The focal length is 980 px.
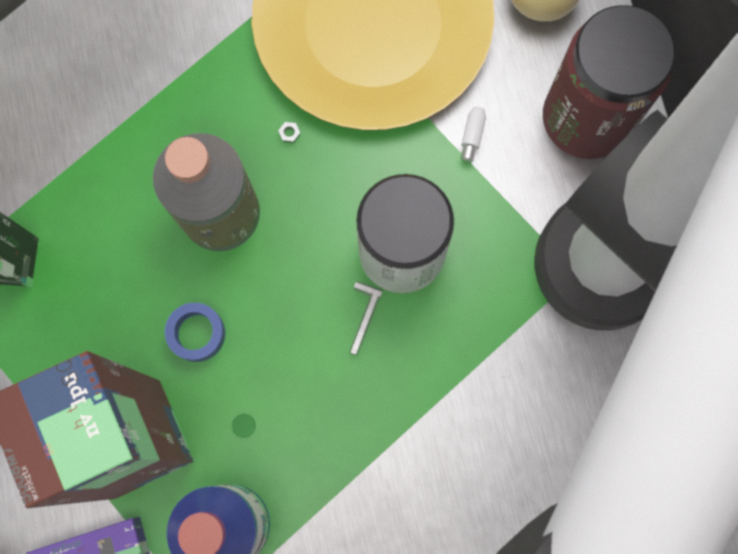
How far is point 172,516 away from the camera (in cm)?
70.8

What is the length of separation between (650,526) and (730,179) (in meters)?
0.136

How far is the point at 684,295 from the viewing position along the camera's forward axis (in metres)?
0.365

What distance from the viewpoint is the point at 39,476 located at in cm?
60.5

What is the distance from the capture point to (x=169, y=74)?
2.885ft

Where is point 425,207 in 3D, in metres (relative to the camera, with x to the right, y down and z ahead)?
(0.043, -0.052, 0.739)

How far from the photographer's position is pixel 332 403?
82.1cm

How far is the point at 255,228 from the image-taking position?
850 millimetres

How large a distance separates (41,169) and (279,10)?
252mm

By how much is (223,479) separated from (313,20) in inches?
16.09

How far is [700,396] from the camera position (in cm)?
36.2

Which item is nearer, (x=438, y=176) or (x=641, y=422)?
(x=641, y=422)

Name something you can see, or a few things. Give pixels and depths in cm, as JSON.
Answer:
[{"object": "bottle", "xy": [207, 191], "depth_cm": 72.7}]

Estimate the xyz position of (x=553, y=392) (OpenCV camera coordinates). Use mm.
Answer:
(153, 97, 821)

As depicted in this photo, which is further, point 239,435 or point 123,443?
point 239,435

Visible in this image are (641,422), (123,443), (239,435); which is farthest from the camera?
(239,435)

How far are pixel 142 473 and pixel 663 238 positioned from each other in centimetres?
39.7

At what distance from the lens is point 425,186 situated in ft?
2.436
